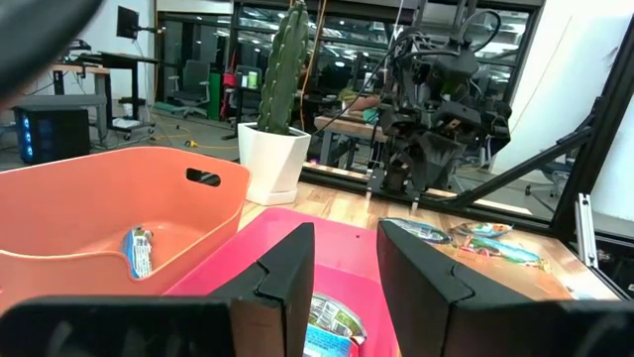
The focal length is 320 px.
**Depth estimate for pixel (360,326), please. A rough figure will do.**
326 mm

**Say whether pixel (562,56) is located less than 7900 mm from the camera that shot this. (yes/no)**
yes

**From where this photo was taken, how far away is pixel (158,200)? A rough figure will do.**
494 mm

**Which sits closer to the camera, pixel (407,283) or pixel (230,263), in this frame?**
pixel (407,283)

